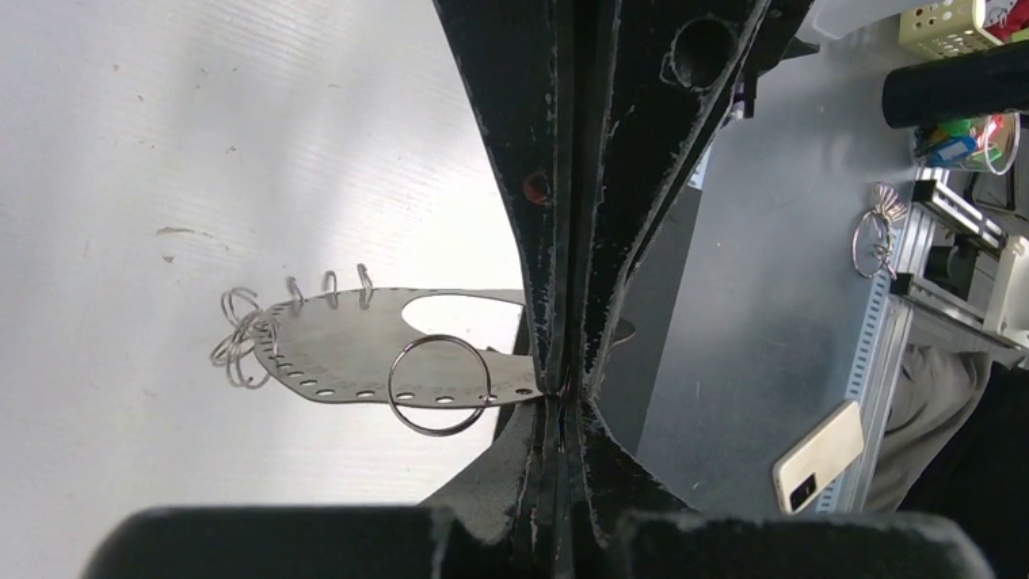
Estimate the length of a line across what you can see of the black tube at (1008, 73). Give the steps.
Physical size ~ 6.8 cm
Edges: (1003, 44), (1015, 110)
Size in the image = sqrt((1015 - 1003)**2 + (110 - 44)**2) = 67 px
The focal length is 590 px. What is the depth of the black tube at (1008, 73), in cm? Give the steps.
Depth = focal length * physical size / size in the image = 590 * 6.8 / 67 = 59.9 cm
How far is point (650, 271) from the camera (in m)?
0.528
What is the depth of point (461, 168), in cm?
41.7
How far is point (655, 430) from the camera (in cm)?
56.2
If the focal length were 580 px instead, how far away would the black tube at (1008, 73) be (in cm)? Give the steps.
Depth = focal length * physical size / size in the image = 580 * 6.8 / 67 = 58.9 cm
